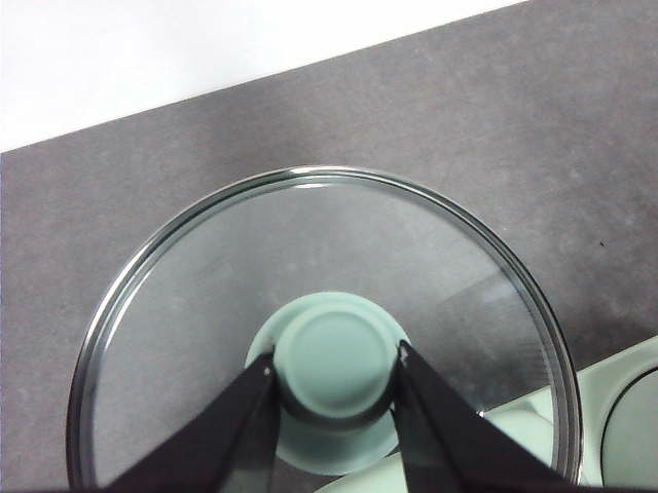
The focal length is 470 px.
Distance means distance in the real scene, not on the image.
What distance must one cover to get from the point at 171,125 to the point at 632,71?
0.483 meters

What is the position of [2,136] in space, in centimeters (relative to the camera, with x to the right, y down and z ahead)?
(-30.7, -10.2, 43.0)

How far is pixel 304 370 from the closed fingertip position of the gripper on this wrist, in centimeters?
2.0

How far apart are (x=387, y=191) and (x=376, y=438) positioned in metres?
0.092

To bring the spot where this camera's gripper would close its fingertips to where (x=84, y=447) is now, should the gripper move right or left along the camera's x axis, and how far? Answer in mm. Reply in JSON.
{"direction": "left", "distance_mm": 76}

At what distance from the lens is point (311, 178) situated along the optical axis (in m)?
0.173

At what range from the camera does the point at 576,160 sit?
1.476 ft

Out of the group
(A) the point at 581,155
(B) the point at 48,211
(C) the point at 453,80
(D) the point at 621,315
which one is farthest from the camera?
(C) the point at 453,80

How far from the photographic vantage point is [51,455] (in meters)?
0.337

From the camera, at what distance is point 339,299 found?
117 mm

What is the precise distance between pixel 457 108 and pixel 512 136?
0.201 feet

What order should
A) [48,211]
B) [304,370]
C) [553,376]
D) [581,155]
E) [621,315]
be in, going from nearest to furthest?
1. [304,370]
2. [553,376]
3. [621,315]
4. [48,211]
5. [581,155]

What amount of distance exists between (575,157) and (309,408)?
1.438 feet

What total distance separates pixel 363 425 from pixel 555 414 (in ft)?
0.256

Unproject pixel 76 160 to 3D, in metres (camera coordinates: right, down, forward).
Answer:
(-0.242, -0.080, 0.437)

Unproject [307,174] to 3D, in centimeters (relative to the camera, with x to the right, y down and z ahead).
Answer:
(-1.1, -2.7, 17.2)

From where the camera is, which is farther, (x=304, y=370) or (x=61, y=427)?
(x=61, y=427)

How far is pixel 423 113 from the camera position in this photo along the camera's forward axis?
1.544ft

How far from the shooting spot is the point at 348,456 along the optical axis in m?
0.113

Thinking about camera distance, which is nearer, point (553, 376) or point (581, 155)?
point (553, 376)

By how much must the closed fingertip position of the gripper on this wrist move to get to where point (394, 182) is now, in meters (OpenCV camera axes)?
(0.021, -0.054, 0.052)

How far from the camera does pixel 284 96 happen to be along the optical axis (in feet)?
1.561

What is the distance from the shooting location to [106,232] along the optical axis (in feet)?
1.341

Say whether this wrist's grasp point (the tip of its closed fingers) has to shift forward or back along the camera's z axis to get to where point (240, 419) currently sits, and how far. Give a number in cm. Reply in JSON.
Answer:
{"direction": "back", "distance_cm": 3.9}

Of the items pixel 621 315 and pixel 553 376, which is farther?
pixel 621 315

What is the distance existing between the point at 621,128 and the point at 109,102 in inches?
19.61

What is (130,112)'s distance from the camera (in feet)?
1.509
